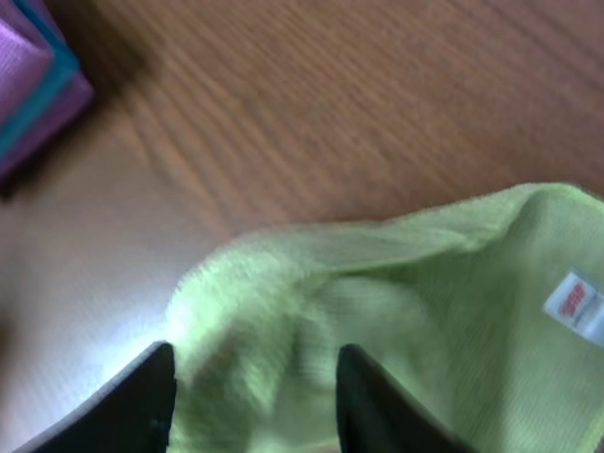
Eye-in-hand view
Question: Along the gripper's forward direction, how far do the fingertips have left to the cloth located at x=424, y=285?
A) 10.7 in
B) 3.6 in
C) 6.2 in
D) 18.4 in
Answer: B)

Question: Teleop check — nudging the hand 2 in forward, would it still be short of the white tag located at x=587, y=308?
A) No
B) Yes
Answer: B)

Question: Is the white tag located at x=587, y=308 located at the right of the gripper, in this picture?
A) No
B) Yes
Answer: B)

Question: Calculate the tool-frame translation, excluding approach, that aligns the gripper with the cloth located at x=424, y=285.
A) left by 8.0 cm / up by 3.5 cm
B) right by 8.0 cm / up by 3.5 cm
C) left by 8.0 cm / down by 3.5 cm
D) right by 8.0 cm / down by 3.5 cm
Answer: D)

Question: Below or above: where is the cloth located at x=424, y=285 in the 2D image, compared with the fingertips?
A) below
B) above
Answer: B)

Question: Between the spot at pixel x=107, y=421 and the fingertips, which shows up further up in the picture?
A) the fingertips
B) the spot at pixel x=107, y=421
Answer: A)

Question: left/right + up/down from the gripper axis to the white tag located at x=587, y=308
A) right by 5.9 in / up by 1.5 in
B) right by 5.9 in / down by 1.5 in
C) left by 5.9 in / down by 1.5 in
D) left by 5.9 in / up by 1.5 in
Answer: B)

